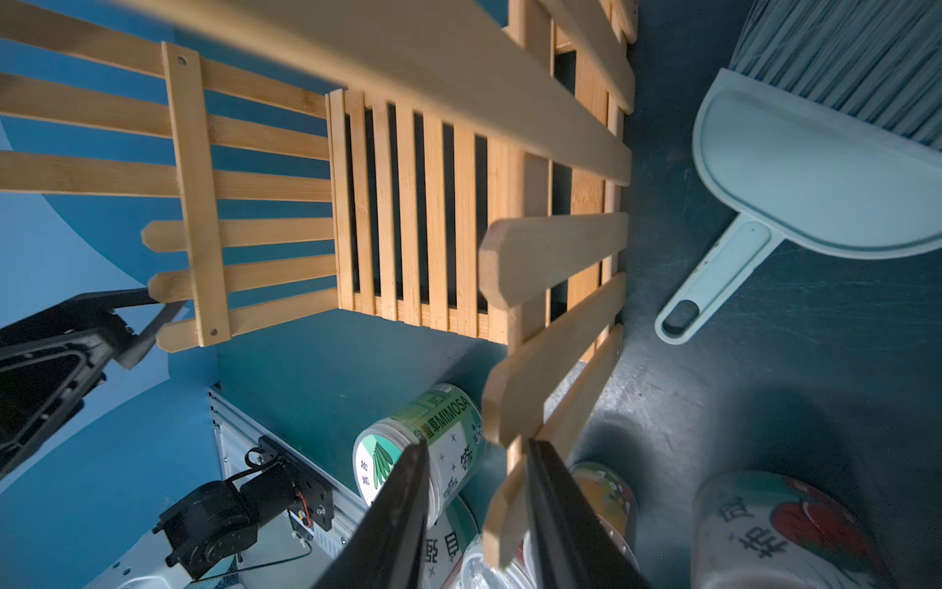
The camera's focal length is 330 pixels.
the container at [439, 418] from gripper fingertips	19.1 cm.
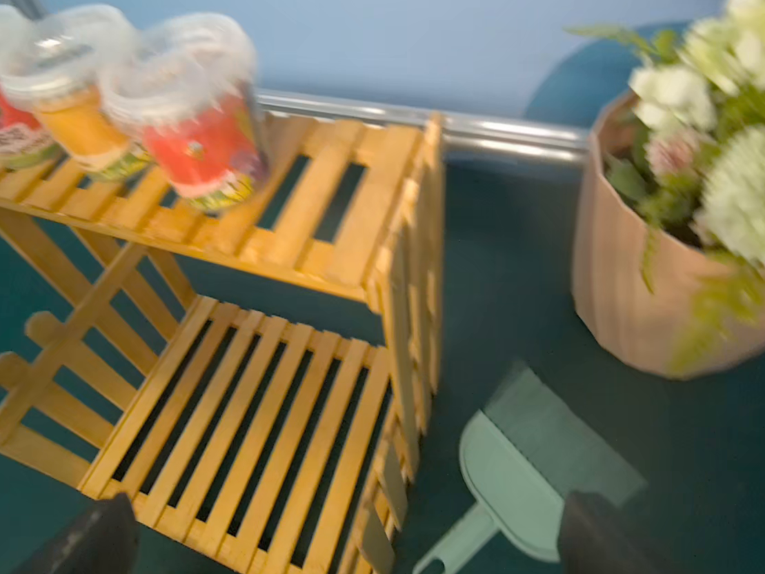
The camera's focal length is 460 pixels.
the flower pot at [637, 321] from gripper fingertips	37.7 cm.
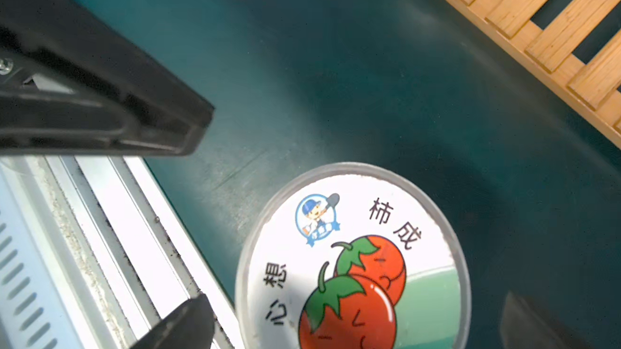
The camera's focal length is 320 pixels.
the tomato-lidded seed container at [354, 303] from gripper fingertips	1.3 cm.
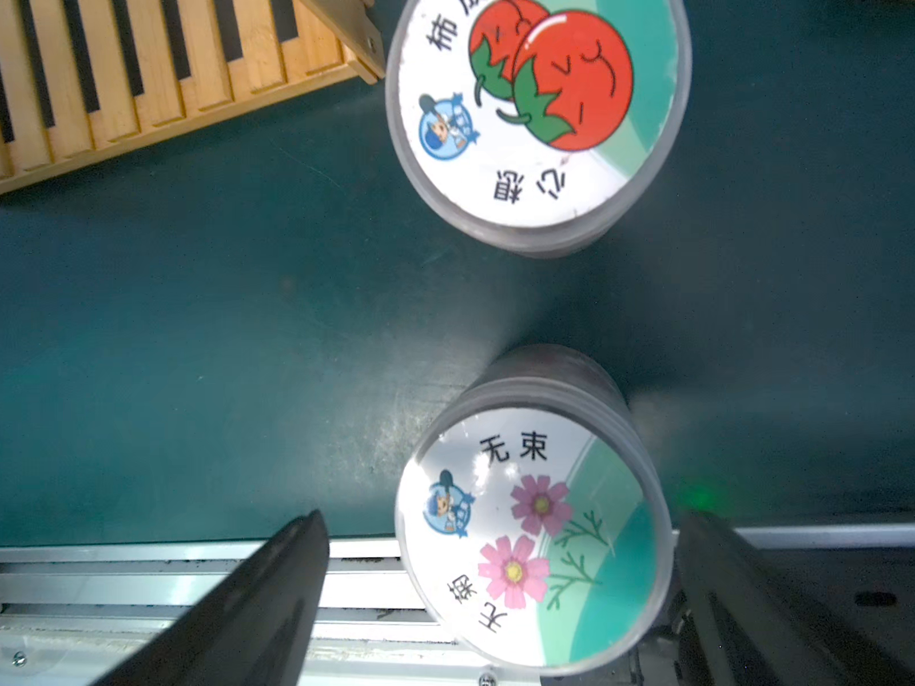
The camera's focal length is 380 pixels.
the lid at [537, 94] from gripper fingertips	11.1 cm.
